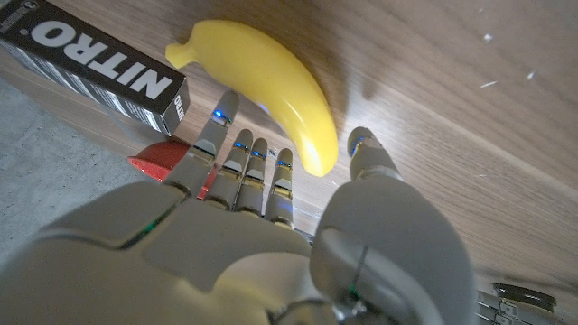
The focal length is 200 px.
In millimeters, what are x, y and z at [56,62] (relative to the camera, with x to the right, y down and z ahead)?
(-171, -72, 150)

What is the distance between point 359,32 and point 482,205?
0.691 ft

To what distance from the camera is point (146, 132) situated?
351 millimetres

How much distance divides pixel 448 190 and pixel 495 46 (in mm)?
144

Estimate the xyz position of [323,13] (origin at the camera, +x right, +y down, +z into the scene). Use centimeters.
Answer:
(2.0, -7.2, 10.1)

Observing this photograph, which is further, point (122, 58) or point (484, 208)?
point (484, 208)

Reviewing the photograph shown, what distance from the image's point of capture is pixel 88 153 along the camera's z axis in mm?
618

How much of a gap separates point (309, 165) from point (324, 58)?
7.0cm

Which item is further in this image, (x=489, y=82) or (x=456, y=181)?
(x=456, y=181)

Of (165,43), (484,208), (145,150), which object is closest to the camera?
(165,43)

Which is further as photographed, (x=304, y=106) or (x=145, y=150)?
(x=145, y=150)

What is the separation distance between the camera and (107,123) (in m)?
0.387

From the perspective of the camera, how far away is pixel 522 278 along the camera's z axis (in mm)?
353

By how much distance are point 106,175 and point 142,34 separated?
79.3 cm

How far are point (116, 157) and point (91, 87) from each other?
0.753 meters

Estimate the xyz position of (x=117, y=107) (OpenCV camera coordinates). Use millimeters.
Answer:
(-150, -49, 179)

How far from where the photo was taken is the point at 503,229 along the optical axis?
0.746 ft

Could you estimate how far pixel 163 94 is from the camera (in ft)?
0.556

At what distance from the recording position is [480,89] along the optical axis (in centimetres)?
10.7

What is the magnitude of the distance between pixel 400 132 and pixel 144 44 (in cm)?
21.5

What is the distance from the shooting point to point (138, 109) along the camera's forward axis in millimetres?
168

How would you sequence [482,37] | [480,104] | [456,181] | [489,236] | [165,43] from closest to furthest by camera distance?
[482,37] → [480,104] → [165,43] → [456,181] → [489,236]

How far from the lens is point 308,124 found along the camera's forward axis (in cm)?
12.4
